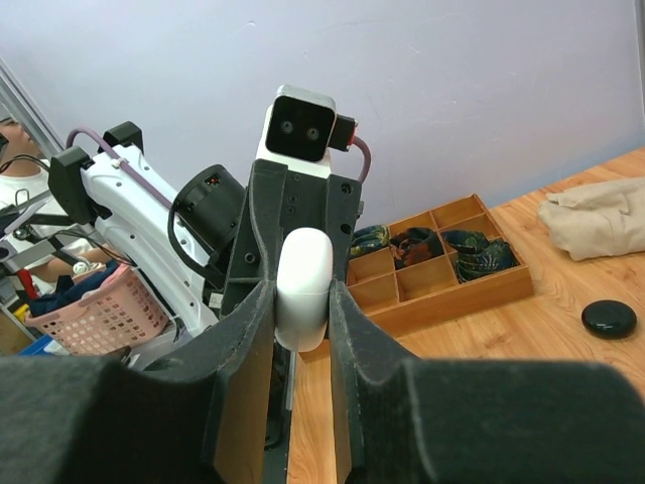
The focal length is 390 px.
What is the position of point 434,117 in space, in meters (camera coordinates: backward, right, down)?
(-0.708, 0.209, -0.221)

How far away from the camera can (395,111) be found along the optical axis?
2.310 feet

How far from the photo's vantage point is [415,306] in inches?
21.32

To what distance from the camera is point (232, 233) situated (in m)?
0.312

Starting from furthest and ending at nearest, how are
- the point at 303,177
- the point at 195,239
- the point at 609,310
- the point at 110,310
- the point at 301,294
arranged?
1. the point at 110,310
2. the point at 609,310
3. the point at 195,239
4. the point at 303,177
5. the point at 301,294

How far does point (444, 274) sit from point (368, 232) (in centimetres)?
19.6

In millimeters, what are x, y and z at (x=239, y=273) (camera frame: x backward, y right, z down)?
(-226, -46, 20)

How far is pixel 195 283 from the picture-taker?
1.495ft

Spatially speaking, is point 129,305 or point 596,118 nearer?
point 596,118

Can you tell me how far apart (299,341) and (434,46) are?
2.168ft

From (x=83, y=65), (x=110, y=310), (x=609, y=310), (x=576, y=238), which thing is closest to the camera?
(x=609, y=310)

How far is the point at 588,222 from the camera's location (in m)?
0.516

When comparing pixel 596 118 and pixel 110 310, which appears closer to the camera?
pixel 596 118

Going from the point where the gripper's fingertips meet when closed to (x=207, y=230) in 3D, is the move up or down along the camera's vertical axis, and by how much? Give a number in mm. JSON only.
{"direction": "up", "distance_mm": 27}

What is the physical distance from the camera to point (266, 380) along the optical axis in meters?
0.113

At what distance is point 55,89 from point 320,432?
2.366 feet

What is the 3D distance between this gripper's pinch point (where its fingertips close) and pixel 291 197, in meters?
0.111

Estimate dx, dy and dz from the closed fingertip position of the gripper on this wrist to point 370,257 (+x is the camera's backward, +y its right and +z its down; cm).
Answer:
(-55.2, 9.7, 1.3)

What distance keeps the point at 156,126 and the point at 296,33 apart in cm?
30.2

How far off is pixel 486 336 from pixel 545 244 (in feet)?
0.654

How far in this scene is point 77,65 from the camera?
2.206 feet

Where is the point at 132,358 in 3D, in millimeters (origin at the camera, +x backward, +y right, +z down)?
(-863, -415, 263)

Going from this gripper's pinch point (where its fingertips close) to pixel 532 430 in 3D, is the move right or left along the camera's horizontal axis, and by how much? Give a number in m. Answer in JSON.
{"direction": "right", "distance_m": 0.023}

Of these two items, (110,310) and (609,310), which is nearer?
(609,310)

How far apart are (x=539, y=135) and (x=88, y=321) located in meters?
1.002

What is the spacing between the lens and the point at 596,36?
0.650 meters

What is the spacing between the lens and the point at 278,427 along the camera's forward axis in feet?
1.670
